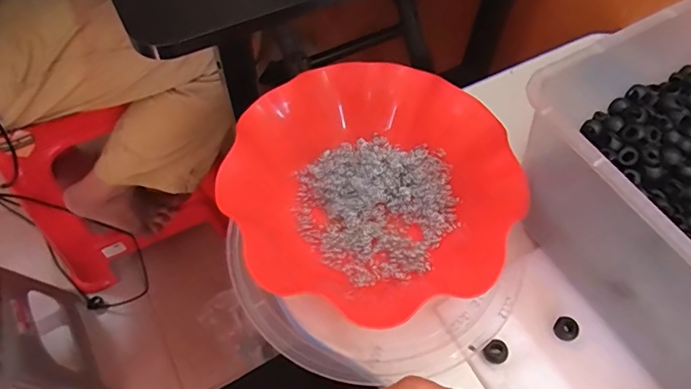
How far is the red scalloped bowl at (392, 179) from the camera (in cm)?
39.4
